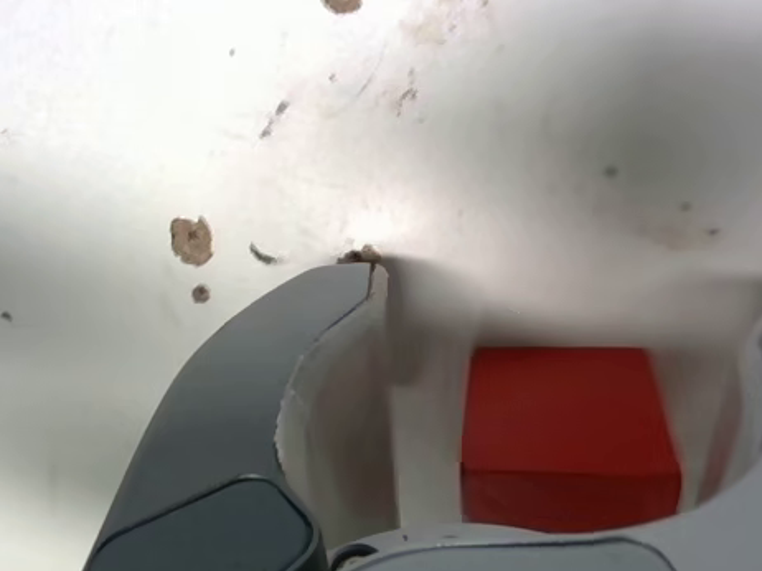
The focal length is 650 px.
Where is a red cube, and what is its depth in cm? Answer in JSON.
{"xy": [568, 431], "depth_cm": 12.3}
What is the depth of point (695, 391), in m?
0.149
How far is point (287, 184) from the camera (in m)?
0.138
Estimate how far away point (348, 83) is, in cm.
12.4
